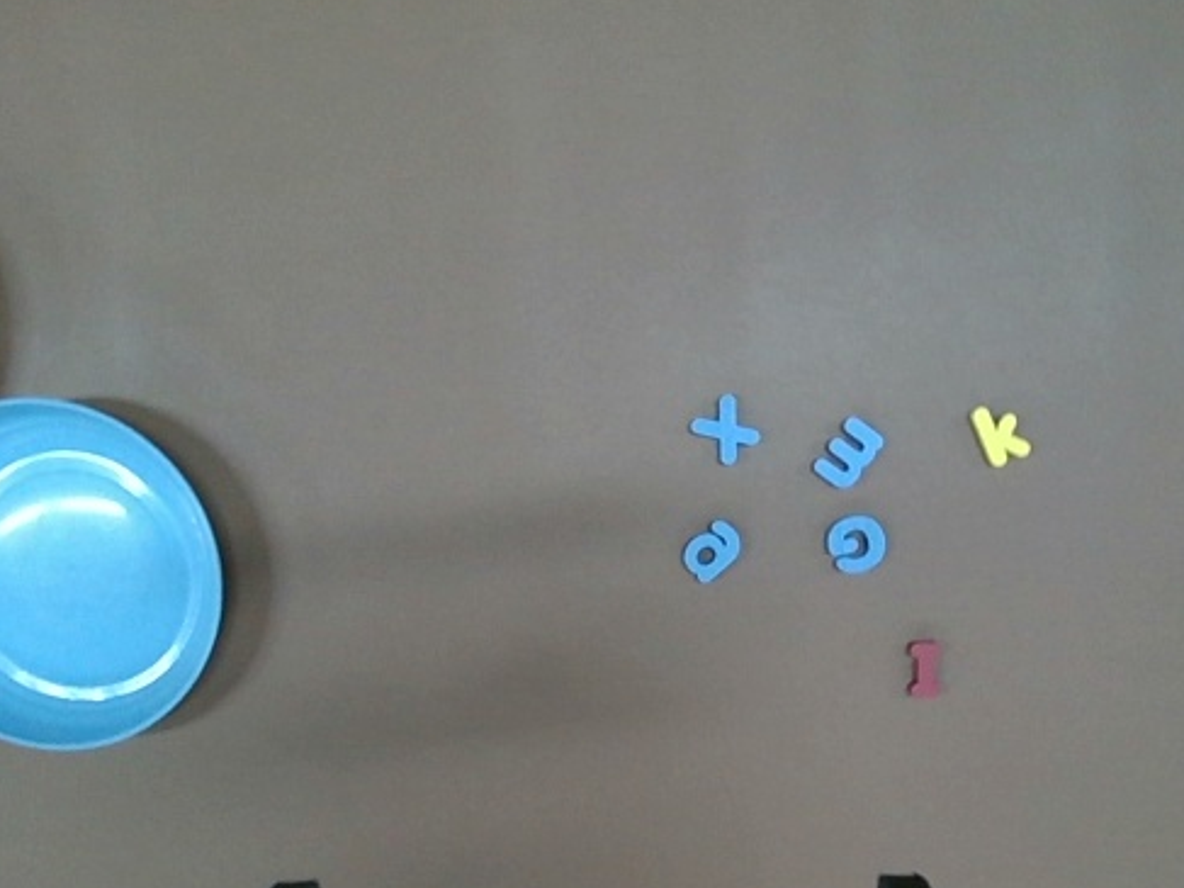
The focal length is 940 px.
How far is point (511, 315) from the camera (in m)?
0.515
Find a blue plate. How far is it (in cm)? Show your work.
Pixel: (52, 558)
Opposite edges: (51, 400), (51, 748)
Size in the image = 748 - 400 = 348 px
Real size ≈ 19.9 cm
Distance from the camera = focal length * real size / size in the image = 940 * 19.9 / 348 = 53.8 cm
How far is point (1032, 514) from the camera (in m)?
0.522
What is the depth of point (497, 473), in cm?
52.8
